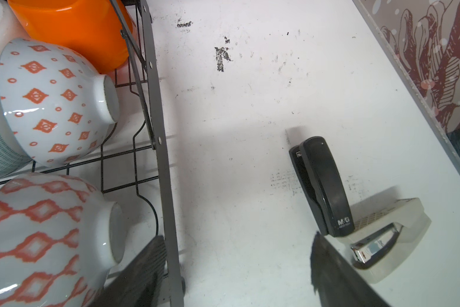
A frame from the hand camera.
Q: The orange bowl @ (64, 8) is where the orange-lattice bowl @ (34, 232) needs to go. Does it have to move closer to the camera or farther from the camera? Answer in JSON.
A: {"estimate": "farther"}
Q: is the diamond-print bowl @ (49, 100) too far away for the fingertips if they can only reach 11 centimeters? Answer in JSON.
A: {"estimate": true}
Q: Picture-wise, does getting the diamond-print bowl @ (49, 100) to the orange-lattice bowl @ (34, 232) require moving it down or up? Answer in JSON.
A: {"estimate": "down"}
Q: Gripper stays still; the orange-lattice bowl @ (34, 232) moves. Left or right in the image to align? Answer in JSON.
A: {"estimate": "right"}
